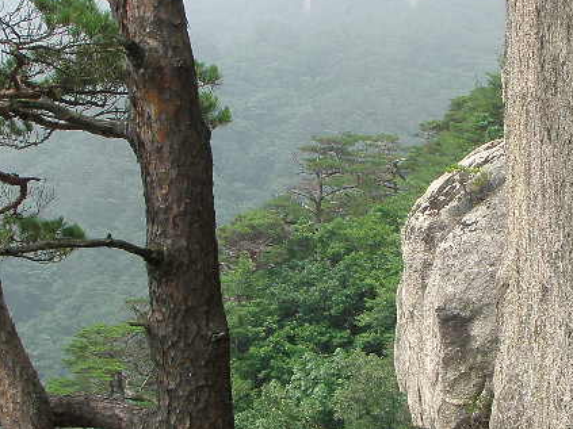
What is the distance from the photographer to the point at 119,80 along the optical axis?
6.85 metres

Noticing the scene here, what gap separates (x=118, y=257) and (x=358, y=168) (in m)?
26.5

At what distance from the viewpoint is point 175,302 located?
4576mm

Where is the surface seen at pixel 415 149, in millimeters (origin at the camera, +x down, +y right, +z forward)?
(-2293, 4550, 33372)

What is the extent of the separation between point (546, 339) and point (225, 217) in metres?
52.0

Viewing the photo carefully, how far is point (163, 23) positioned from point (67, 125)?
1284mm

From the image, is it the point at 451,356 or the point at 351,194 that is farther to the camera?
the point at 351,194

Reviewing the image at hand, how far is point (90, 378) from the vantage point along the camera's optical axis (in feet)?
73.4

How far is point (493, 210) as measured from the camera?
1126cm

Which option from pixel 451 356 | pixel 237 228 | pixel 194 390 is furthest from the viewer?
pixel 237 228

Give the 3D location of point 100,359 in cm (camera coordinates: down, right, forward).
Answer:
(327, -415, 2189)

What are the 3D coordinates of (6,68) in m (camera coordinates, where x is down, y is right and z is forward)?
(-1.02, -1.95, 6.84)

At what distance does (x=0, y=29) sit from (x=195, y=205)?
3.02 meters

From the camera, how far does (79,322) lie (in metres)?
48.4

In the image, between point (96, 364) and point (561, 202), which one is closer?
point (561, 202)

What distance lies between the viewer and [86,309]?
49834 millimetres

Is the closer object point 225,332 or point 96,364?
point 225,332

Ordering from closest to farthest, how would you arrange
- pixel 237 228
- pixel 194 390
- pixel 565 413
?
pixel 194 390, pixel 565 413, pixel 237 228

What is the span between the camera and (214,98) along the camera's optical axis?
7.87m

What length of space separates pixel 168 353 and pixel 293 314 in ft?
65.2

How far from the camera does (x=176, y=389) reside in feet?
15.0

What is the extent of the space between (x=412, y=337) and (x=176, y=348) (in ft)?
26.7

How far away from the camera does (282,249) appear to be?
1085 inches
